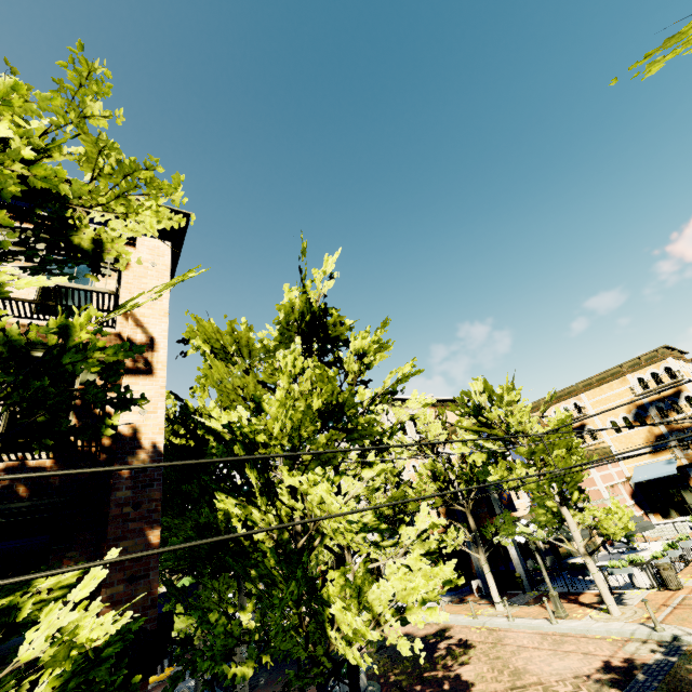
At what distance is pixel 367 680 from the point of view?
1310 centimetres

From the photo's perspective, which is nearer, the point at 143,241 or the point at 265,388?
the point at 265,388

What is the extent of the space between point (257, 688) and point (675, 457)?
105 feet

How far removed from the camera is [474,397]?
1597 cm

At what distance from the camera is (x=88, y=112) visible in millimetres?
4016

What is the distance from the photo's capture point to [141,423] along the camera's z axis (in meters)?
7.18

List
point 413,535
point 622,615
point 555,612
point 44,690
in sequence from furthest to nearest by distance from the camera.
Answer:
1. point 555,612
2. point 622,615
3. point 413,535
4. point 44,690

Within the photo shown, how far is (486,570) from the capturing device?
1775 cm

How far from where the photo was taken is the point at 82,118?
402 cm

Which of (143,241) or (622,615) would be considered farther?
(622,615)

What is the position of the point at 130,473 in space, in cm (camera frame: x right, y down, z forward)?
(-414, 244, 665)

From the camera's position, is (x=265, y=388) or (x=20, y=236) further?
(x=265, y=388)

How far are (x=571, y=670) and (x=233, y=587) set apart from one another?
35.7 ft

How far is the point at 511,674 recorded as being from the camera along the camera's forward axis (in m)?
11.0

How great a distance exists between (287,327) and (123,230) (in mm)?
3893

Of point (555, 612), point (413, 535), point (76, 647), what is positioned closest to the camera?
point (76, 647)

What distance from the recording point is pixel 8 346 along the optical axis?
3.06m

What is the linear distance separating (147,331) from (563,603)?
67.3ft

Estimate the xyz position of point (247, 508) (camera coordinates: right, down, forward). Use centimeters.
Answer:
(-225, 370, 787)

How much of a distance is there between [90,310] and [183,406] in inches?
224

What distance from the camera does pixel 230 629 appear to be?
5195mm

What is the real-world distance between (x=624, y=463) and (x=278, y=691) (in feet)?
101

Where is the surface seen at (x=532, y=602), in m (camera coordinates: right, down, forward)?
(9.19, 12.65, 17.05)
